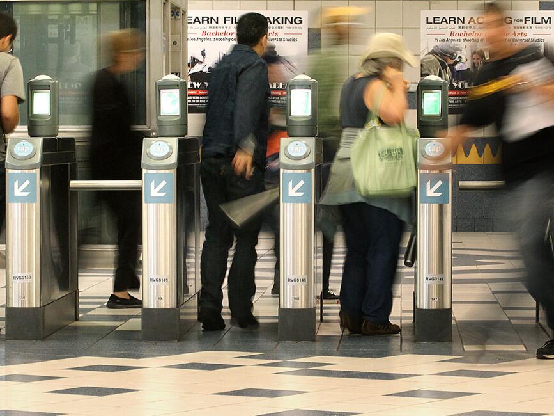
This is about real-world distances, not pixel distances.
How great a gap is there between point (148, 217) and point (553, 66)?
2.32m

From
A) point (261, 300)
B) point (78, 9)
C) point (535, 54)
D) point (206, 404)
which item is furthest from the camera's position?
point (78, 9)

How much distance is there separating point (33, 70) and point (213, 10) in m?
5.40

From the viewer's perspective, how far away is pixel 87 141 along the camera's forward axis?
18.0 m

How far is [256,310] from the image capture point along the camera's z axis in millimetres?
14292

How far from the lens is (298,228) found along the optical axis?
39.1ft

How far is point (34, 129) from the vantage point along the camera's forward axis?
1241 cm

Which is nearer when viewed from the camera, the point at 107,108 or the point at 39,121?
the point at 39,121

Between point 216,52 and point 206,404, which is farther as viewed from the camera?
point 216,52

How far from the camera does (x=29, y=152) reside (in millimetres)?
11977

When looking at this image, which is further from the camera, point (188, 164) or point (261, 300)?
point (261, 300)

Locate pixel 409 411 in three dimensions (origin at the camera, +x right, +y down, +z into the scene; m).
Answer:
(0.48, 0.74, 8.70)

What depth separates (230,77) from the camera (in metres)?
12.4

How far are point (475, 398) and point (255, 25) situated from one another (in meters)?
3.91

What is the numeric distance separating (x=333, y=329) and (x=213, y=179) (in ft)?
3.40

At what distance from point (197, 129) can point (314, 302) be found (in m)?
13.3

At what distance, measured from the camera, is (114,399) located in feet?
30.2

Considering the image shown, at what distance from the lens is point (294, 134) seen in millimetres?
11992

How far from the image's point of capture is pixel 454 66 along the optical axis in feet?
80.9

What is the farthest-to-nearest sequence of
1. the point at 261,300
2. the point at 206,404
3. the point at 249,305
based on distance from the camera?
the point at 261,300
the point at 249,305
the point at 206,404

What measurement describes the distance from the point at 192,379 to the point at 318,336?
2346mm

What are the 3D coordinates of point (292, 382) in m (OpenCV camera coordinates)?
(0.06, 0.72, 9.88)

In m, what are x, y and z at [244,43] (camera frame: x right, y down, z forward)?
(-0.17, -0.87, 12.67)
